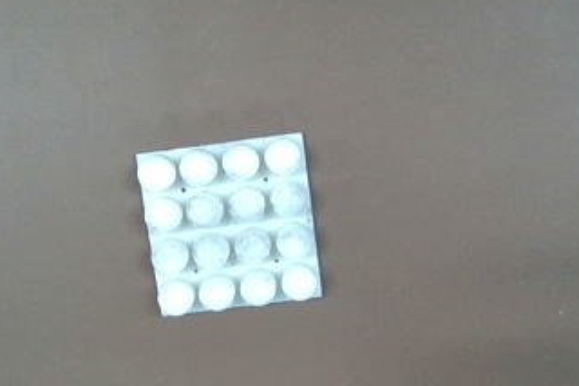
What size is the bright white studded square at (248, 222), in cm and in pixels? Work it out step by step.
True size: about 12.6 cm
Edge pixels: (149, 236), (312, 214)
Size in pixels = sqrt((312 - 149)^2 + (236 - 214)^2) = 164 px
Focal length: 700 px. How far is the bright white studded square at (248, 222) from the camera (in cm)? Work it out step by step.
Depth = focal length * true size / size in pixels = 700 * 12.6 / 164 = 53.8 cm
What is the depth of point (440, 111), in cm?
52.7
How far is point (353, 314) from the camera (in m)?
0.554
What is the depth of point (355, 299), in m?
0.552
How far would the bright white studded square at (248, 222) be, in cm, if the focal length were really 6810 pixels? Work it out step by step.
Depth = focal length * true size / size in pixels = 6810 * 12.6 / 164 = 523.2 cm
